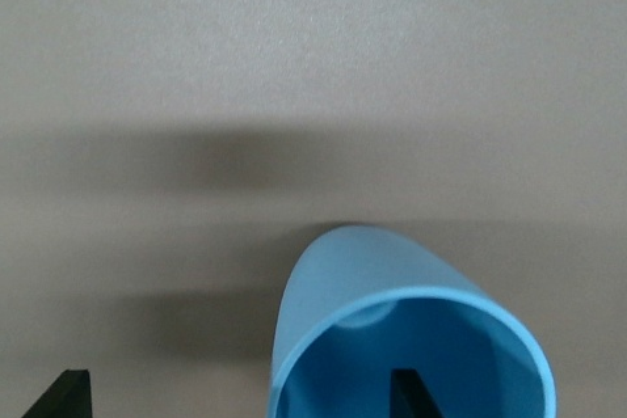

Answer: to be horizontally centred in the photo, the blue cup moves left.
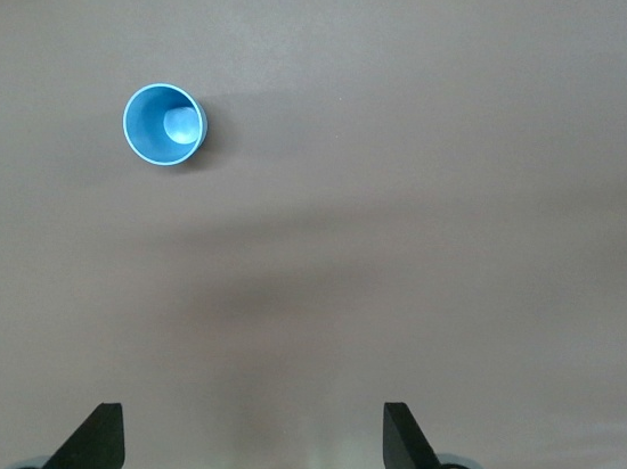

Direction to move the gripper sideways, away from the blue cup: right.
